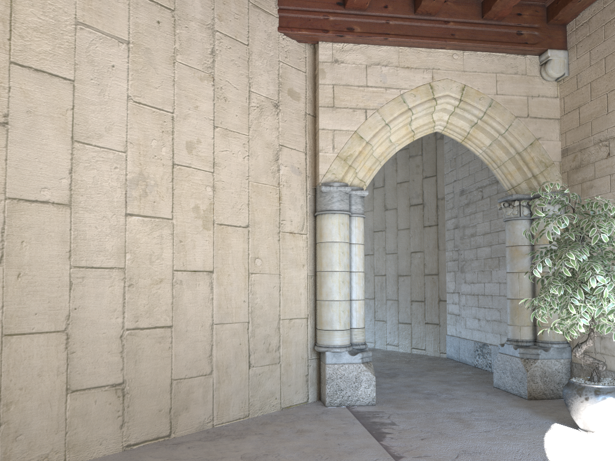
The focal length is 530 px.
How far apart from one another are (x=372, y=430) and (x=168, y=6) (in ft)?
9.91

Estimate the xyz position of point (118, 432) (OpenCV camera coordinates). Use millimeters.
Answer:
(-1069, 1144, 2966)

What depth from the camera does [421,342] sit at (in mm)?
7277

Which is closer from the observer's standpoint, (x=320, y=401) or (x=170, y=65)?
(x=170, y=65)

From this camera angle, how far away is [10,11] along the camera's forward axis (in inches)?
107

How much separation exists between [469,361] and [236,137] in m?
4.07

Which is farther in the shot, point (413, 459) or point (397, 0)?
point (397, 0)

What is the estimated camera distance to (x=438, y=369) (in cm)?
590

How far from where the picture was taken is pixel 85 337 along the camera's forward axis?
286 centimetres

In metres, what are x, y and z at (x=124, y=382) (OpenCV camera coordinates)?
(-1.05, 0.87, 3.02)

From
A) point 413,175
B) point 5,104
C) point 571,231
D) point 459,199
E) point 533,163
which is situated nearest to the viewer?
point 5,104

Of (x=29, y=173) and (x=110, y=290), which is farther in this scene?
(x=110, y=290)

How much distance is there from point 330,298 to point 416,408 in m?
1.07

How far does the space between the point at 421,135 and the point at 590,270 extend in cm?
195

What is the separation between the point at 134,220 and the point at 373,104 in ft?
7.39

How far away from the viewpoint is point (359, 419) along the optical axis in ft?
12.1

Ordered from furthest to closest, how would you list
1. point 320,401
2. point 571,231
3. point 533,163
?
point 533,163, point 320,401, point 571,231

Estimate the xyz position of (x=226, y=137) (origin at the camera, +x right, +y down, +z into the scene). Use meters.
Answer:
(-0.57, -0.65, 3.76)

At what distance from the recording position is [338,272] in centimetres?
419

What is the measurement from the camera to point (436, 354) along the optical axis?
23.2 feet

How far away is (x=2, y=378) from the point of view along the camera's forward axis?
99.7 inches

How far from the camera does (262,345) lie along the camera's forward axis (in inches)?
153

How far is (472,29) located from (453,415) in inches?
122
